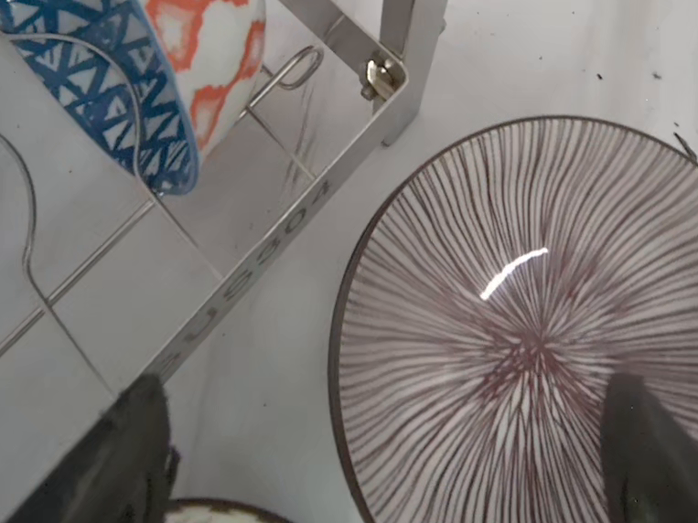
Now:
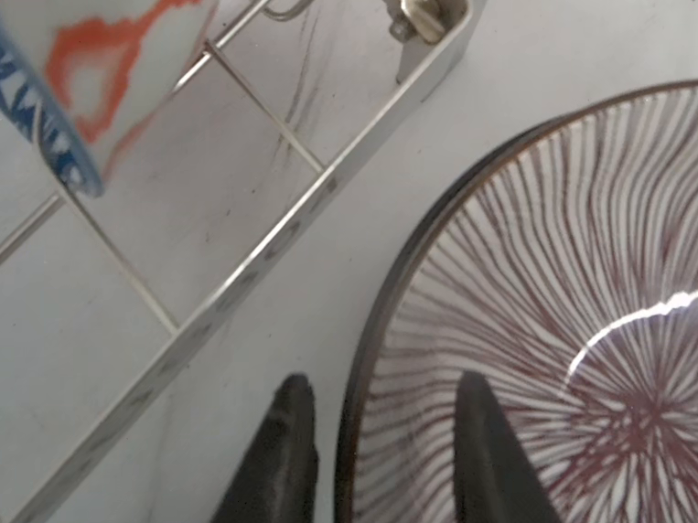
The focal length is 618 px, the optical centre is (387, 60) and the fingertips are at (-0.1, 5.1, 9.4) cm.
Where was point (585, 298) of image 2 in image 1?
[492, 267]
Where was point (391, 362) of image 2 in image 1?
[363, 313]
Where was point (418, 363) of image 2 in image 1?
[382, 312]
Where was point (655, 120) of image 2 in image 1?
[515, 141]
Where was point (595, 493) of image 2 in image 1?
[501, 397]
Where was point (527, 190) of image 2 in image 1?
[444, 189]
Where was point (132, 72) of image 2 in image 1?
[219, 115]
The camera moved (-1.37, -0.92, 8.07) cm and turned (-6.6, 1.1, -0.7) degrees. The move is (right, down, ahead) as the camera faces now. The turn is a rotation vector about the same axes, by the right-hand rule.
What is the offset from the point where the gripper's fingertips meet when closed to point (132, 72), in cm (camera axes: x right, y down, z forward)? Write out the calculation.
Match in image 1: (219, 115)
Lens distortion: small
Corrected for the turn = (219, 115) rotated by (6.6, -1.1, 0.7) degrees = (207, 42)
Shift in x = 207 − 132 = 75 px
Pixels from centre = 207 − 387 = -180 px
Depth = (focal length × move right − pixels from centre × move ahead) ÷ shift = (618 × (-1.37) − (-180) × 8.07) ÷ 75 = (-846.66 − (-1452.6)) ÷ 75 = 605.94 ÷ 75 = 8.1 cm
Right of the camera = (x − centre x) × depth ÷ focal length = (132 − 387) × 8.1 ÷ 618 = -3.3 cm
Down from the camera = (y − centre y) × depth ÷ focal length = (72 − 60) × 8.1 ÷ 618 = 0.2 cm
From the fingertips = (right, down, depth) − fingertips = (-3.3, 0.2, 8.1) − (-0.1, 5.1, 9.4) = (-3.2, -4.9, -1.3) cm
Would closing now pinch that exact spot? no
